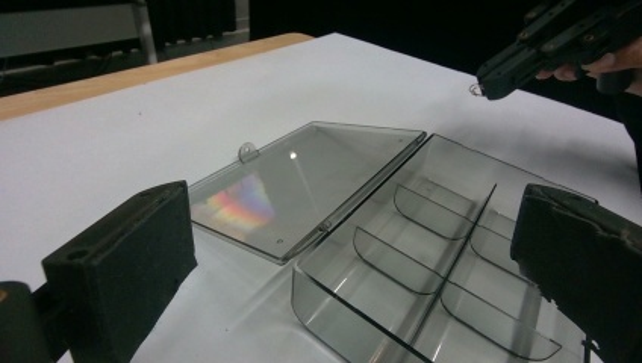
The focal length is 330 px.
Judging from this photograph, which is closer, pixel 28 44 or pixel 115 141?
pixel 115 141

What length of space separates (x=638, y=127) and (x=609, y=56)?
118 mm

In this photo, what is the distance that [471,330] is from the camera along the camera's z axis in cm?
18.7

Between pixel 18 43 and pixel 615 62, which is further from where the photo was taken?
pixel 18 43

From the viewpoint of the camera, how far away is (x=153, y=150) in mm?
286

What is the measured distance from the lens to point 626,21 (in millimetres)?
216

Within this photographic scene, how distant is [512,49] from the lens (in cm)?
25.2

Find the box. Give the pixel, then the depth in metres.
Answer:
(423, 265), 0.219 metres

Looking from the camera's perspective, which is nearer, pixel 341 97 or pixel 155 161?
pixel 155 161

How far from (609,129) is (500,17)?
0.412 meters

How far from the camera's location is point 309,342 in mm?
172

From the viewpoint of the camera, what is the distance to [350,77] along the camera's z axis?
470 millimetres

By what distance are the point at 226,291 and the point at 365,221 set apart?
0.357 ft

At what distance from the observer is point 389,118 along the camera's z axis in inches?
15.10

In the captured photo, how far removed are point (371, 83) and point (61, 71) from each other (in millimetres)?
1842

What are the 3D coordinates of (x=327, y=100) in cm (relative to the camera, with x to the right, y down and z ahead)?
(0.8, -10.0, 40.3)

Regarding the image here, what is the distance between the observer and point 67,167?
25.7cm

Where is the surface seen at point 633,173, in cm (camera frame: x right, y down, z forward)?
(33.7, -1.0, 35.2)
